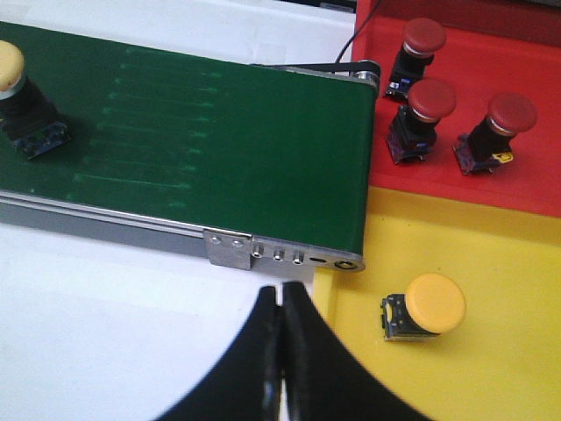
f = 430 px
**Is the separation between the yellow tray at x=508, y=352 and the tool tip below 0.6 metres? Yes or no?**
Yes

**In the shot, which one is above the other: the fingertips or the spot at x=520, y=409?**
The fingertips

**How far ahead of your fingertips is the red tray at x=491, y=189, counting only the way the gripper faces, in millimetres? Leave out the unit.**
279

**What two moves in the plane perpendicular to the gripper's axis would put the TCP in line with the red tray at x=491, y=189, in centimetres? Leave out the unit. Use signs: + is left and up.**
(-19.0, -5.9)

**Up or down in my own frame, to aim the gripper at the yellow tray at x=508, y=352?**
down

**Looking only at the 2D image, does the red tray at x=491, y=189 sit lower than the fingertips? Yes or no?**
No

